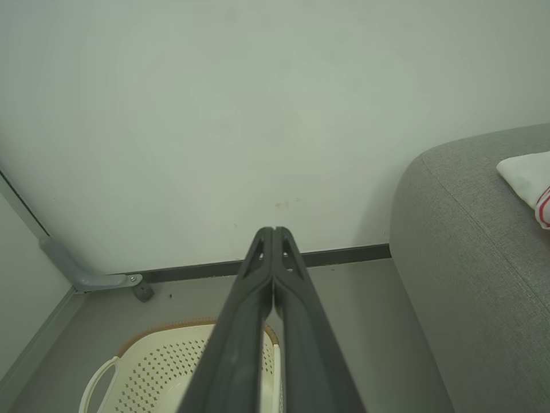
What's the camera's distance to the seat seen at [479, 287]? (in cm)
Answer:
27.4 cm
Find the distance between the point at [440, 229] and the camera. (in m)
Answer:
0.358 m
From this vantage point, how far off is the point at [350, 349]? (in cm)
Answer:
53.8 cm
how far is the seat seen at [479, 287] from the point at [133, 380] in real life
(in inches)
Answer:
22.2 in
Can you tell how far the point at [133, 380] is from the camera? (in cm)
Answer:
48.6 cm
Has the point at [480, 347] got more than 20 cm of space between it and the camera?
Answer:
Yep
